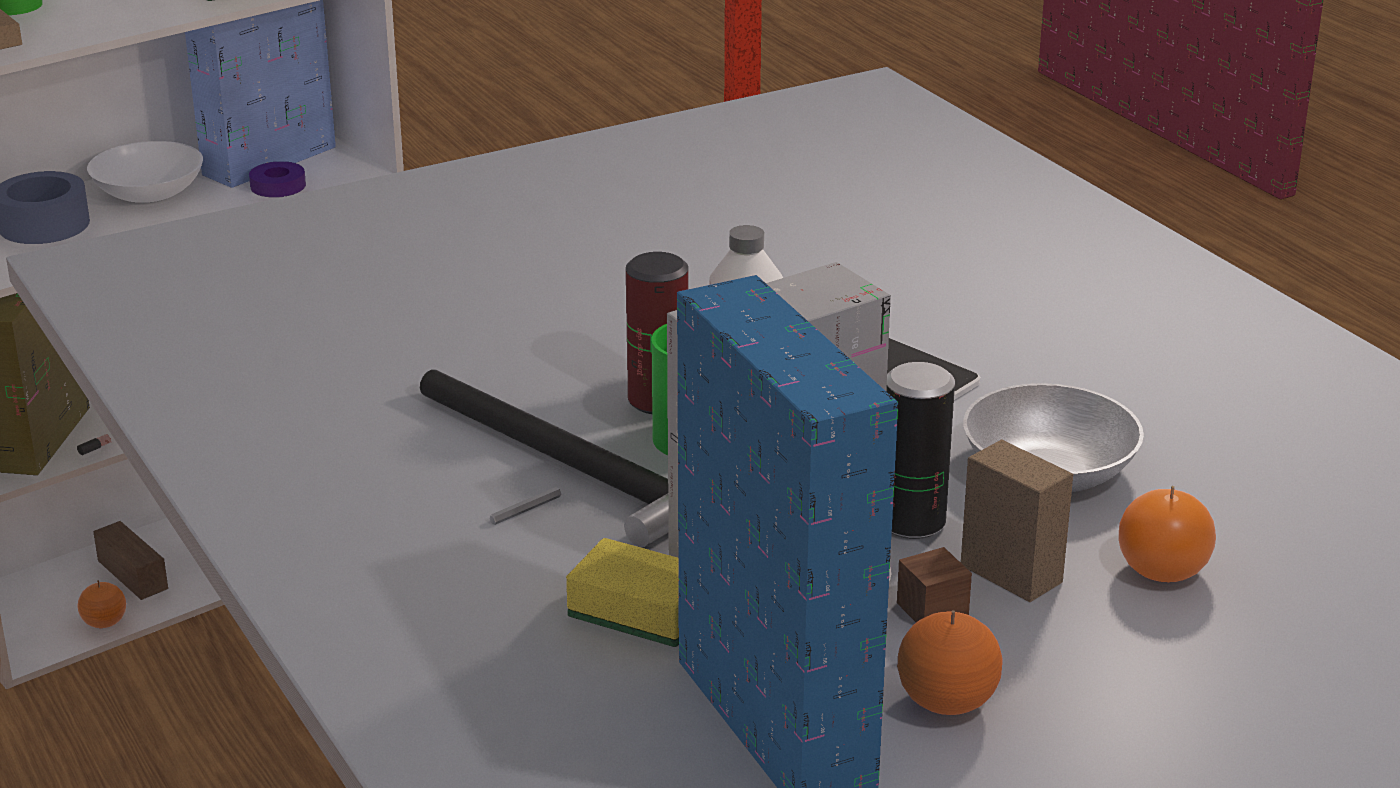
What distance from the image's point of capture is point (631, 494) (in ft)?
5.90

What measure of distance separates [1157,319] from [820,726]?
2.575ft

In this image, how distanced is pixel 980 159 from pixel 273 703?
1.12 metres

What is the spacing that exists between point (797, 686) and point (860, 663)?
1.69 inches

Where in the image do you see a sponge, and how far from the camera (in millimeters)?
(627, 591), 1629 millimeters

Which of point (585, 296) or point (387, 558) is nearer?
point (387, 558)

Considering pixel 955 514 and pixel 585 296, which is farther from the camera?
pixel 585 296

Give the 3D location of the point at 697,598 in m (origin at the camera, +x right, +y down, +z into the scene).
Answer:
(-0.002, 0.142, 1.553)

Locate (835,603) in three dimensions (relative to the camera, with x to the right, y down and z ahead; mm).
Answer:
(84, 130, 1394)

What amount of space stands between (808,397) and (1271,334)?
33.40 inches

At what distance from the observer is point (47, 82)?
9.085ft

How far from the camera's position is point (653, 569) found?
1654mm

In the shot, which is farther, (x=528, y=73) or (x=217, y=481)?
(x=528, y=73)

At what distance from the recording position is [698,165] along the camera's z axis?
2.39 meters

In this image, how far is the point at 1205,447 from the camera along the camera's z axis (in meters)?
1.88

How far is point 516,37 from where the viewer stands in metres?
4.82

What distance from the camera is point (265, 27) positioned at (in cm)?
279.1

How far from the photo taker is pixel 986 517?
168.4 cm
